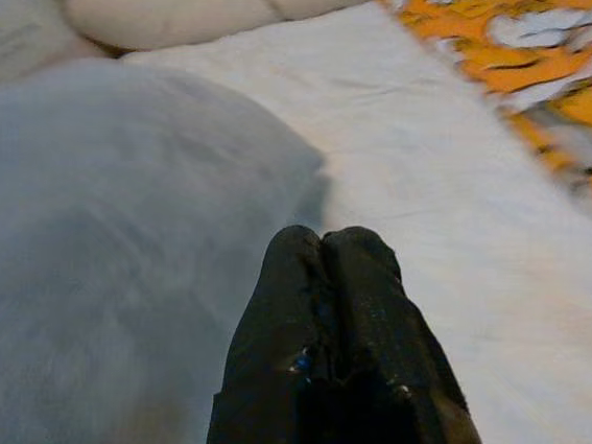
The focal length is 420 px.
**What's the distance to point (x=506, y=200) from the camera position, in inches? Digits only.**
14.1

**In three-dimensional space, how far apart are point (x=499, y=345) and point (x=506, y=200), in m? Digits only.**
0.145

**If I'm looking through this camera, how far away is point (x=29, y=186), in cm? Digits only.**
17.6

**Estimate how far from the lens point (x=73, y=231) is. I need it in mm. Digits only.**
174

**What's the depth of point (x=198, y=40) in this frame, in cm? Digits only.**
98.7

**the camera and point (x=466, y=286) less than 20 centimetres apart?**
Nope.

